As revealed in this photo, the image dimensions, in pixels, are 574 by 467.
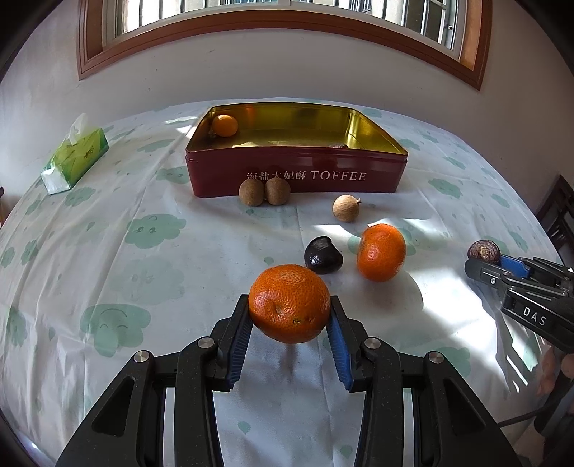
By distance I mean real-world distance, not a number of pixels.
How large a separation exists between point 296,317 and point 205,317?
7.0 centimetres

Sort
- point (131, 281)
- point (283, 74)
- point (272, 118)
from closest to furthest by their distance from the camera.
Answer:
point (131, 281) < point (272, 118) < point (283, 74)

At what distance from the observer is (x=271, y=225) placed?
0.616 ft

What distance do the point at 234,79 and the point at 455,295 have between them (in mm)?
726

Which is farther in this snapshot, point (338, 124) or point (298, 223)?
point (338, 124)

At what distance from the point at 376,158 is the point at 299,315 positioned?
17.9cm

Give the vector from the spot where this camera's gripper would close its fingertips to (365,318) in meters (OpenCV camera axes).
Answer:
(0.052, 0.017, 0.007)

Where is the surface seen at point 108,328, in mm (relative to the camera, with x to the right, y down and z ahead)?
(-131, 62, 112)

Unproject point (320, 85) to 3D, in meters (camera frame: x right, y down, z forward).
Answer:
(0.100, -0.485, 0.551)

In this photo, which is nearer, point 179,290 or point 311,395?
point 311,395

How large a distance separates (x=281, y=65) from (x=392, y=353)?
2.343 ft

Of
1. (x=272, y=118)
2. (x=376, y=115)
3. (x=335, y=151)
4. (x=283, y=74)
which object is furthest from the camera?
(x=283, y=74)

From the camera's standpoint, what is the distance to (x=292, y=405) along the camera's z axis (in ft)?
0.325

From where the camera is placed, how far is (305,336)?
9.6 cm

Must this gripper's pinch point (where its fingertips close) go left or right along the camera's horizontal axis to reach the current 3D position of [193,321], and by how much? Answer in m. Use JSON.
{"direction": "left", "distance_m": 0.062}

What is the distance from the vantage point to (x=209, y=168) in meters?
0.185

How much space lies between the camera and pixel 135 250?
0.160 metres

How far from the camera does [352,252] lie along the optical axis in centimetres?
17.5

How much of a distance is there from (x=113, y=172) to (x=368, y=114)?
0.552 metres

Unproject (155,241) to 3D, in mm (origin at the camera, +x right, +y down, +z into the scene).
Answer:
(-116, -1, 168)

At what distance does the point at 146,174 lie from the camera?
9.31 inches

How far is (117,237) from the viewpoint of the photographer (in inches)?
6.57

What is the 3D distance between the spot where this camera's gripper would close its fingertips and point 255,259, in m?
0.046

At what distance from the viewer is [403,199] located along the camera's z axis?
0.230 meters

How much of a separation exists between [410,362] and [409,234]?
0.155 meters

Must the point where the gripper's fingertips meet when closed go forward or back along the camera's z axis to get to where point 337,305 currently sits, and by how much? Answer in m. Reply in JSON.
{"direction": "back", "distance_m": 0.026}

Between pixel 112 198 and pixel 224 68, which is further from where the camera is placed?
pixel 224 68
